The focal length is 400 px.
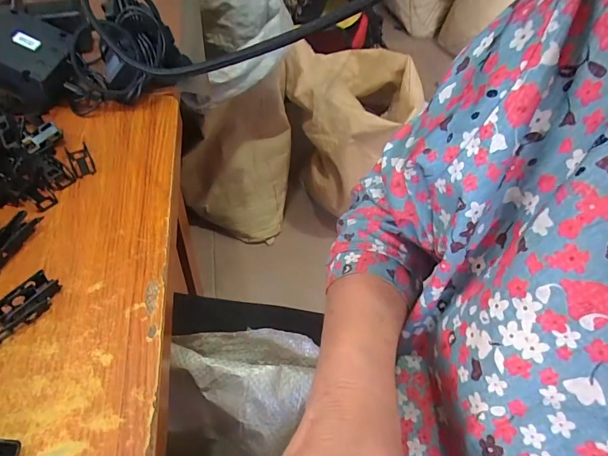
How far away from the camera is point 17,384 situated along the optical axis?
8.58 inches

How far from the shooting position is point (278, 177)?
1.06 m

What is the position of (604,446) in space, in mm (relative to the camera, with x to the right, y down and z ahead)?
(121, 90, 176)

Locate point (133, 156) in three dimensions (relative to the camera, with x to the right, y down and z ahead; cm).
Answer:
(-16.3, -6.8, 36.0)

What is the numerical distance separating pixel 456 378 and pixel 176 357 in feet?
0.74

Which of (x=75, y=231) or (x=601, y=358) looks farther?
(x=75, y=231)

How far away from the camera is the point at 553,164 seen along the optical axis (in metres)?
0.21

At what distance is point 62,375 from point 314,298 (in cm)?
70.7

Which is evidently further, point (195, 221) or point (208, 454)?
point (195, 221)

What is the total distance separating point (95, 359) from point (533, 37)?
290 millimetres

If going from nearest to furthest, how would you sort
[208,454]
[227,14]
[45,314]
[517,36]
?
[517,36]
[45,314]
[208,454]
[227,14]

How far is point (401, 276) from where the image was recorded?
0.29 metres

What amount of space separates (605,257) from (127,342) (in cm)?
25.2

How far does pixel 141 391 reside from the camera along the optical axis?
0.22 m

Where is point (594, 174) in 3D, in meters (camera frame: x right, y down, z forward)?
(0.117, -0.022, 0.177)

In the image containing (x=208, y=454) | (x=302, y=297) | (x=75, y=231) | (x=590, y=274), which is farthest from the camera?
(x=302, y=297)

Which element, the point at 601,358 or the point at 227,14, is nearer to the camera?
the point at 601,358

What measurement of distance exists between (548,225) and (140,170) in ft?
1.00

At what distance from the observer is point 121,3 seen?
41.2 cm

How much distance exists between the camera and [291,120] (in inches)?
43.44

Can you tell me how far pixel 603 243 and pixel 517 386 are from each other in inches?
2.99

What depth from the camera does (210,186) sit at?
101.8 centimetres

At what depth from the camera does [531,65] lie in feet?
0.63
